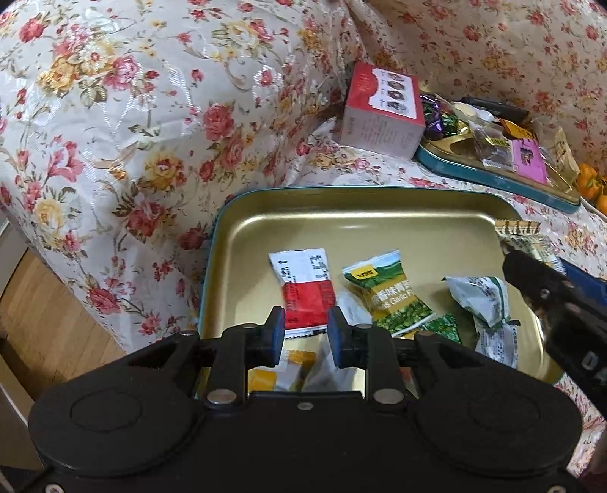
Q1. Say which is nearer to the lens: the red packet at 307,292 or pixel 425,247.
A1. red packet at 307,292

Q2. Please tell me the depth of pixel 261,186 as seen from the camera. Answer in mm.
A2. 266

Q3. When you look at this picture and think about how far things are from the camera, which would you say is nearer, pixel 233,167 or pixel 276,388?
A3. pixel 276,388

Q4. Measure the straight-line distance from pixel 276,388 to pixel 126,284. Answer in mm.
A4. 114

